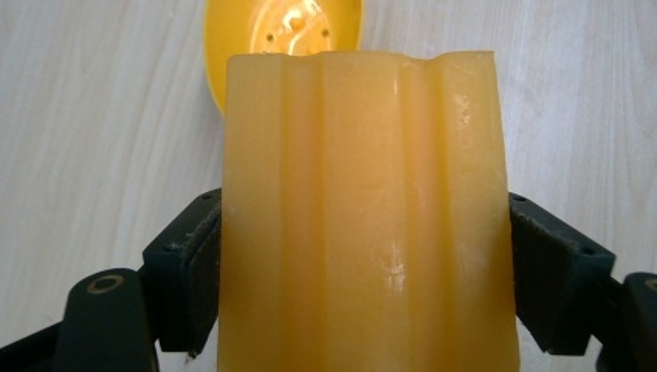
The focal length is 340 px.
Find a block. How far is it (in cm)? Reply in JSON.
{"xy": [364, 216], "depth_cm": 7.6}
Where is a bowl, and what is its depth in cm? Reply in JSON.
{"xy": [282, 30], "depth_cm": 19.9}
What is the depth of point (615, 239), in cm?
18.2
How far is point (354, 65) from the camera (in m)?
0.08
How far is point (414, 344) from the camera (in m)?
0.07
